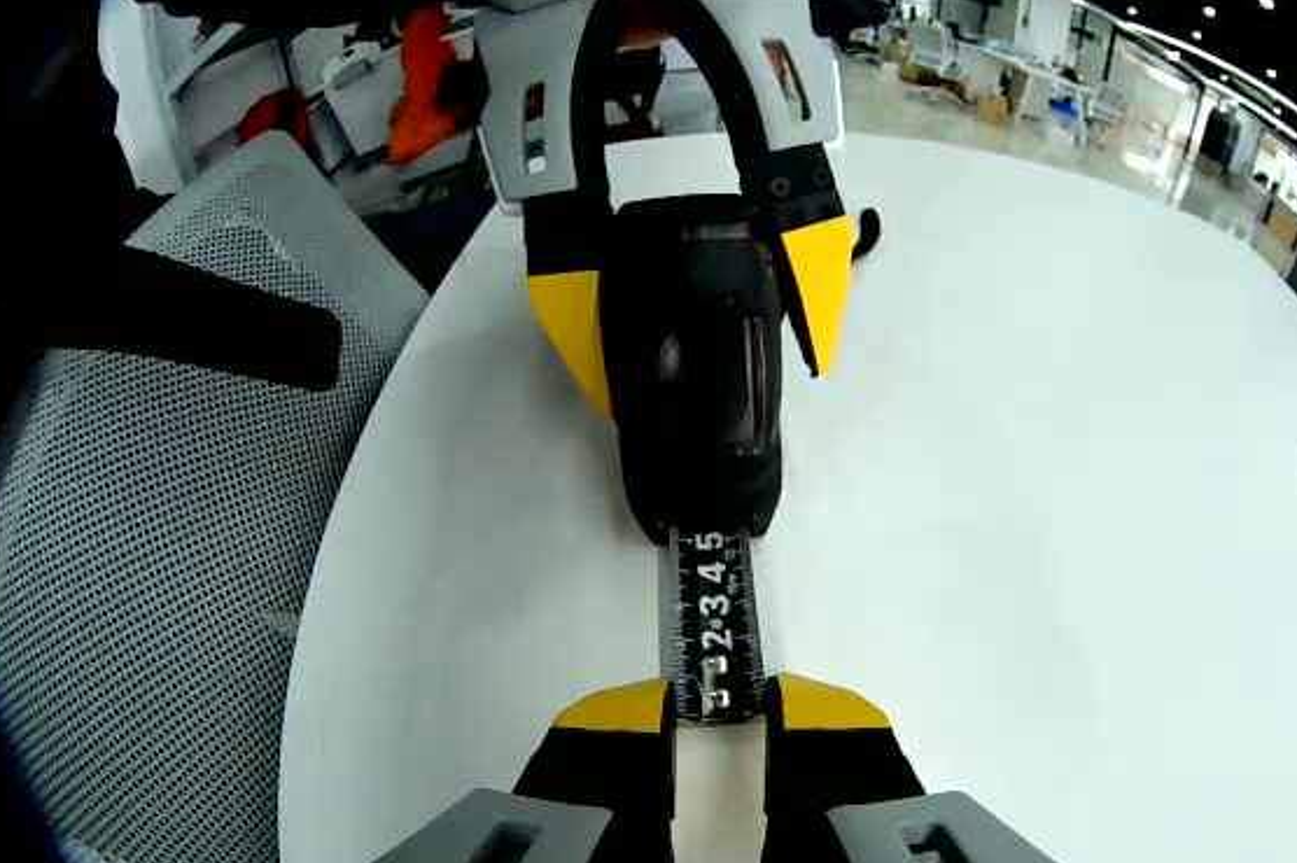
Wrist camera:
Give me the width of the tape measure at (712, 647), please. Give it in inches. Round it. 1 inch
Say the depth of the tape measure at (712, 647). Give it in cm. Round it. 12 centimeters
